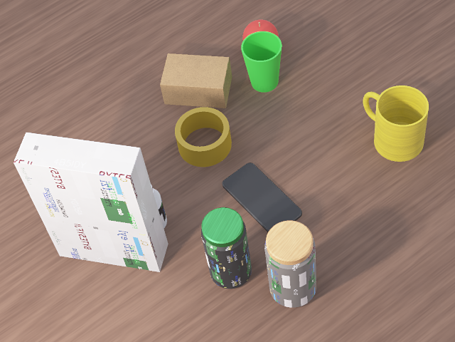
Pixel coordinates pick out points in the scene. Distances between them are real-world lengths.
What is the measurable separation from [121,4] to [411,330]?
34.87 inches

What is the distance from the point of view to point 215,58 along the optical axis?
1712 mm

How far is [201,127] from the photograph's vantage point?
1.696 meters

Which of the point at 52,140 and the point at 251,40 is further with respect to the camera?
the point at 251,40

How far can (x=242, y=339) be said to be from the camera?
4.794 ft

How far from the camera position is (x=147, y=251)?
148.9 centimetres

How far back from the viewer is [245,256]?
1452mm

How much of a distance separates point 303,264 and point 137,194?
26.2 cm

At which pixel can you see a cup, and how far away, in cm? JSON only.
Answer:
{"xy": [262, 50], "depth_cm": 171.7}

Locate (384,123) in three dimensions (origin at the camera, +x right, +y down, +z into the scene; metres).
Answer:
(0.260, -0.078, 1.551)

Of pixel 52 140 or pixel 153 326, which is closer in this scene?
pixel 52 140

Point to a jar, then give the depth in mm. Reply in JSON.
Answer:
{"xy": [291, 263], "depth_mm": 1365}

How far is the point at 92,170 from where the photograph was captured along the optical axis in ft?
4.347

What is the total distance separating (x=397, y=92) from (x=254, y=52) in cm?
28.1

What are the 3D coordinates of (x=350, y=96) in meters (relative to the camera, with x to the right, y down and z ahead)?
(0.225, -0.135, 1.708)

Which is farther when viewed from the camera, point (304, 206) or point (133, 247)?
point (304, 206)

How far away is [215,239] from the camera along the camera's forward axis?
1393 millimetres

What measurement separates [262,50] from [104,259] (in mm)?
484

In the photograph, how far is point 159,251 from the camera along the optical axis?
1.522 meters
